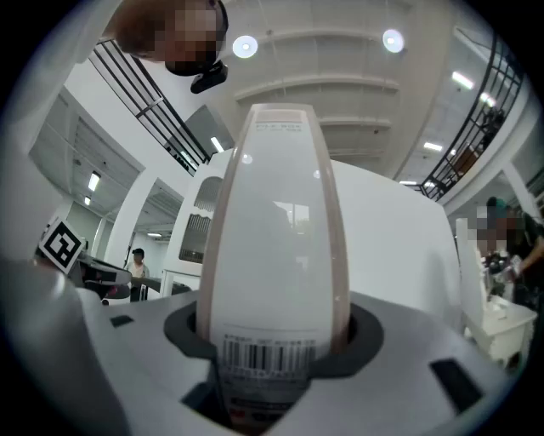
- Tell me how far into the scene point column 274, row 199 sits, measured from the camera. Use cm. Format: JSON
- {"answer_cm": 7.9}
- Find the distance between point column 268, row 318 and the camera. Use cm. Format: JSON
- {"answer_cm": 5.7}
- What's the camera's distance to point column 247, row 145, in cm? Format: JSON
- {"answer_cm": 9.5}
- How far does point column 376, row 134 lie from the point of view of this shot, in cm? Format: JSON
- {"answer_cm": 305.5}
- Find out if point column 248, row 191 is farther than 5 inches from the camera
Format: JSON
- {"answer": false}
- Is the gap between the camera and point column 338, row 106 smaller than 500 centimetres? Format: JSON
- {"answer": true}
